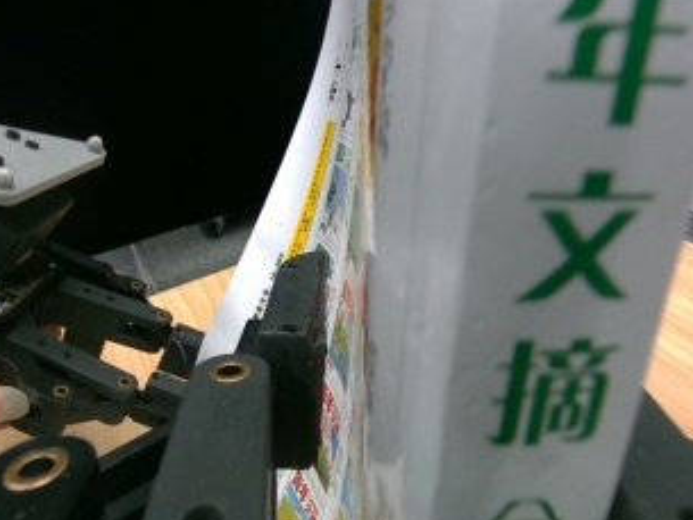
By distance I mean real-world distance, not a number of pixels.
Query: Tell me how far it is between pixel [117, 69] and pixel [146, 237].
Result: Around 45.9 centimetres.
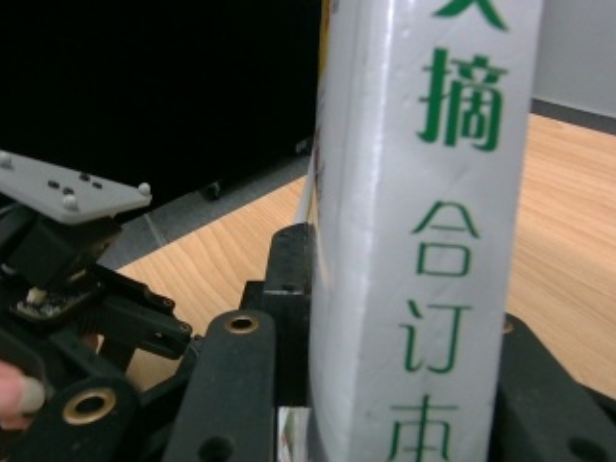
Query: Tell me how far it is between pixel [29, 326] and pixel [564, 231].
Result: Around 32.8 centimetres.
